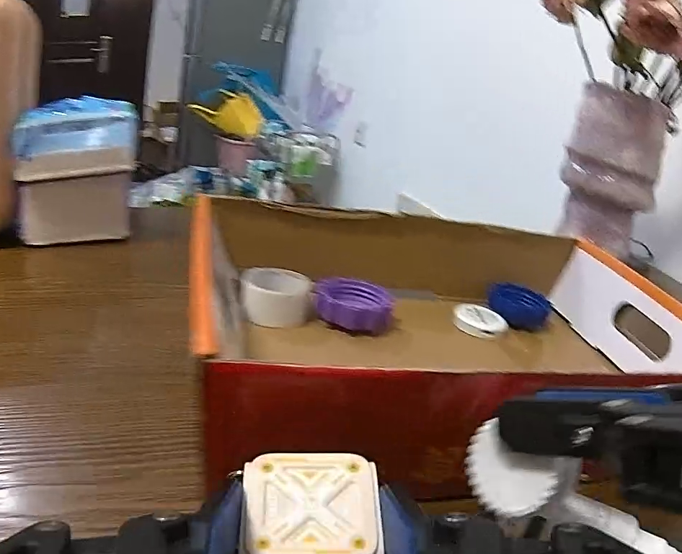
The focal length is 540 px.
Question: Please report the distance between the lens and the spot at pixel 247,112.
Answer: 252.8 centimetres.

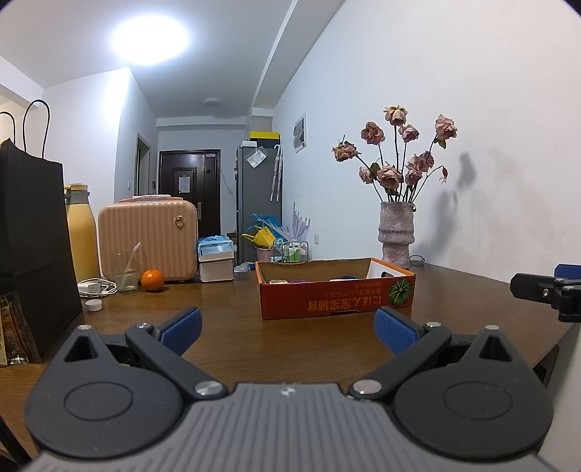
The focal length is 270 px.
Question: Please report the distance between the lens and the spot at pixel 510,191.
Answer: 61.7 centimetres.

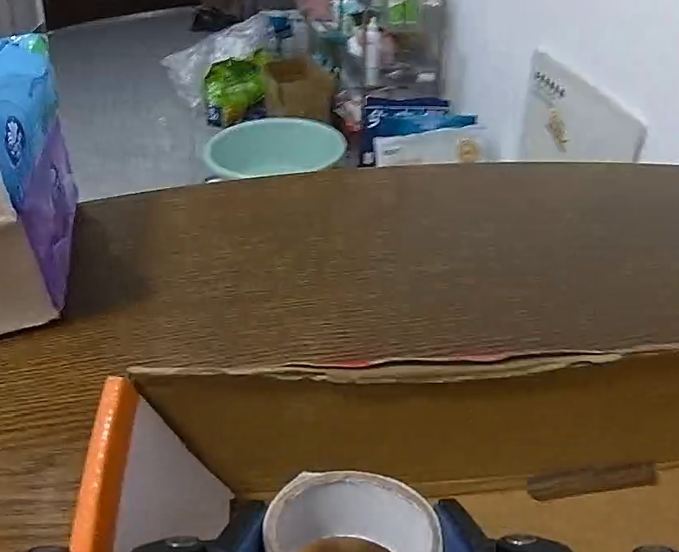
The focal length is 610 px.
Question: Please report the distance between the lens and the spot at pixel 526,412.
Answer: 18.9 centimetres.

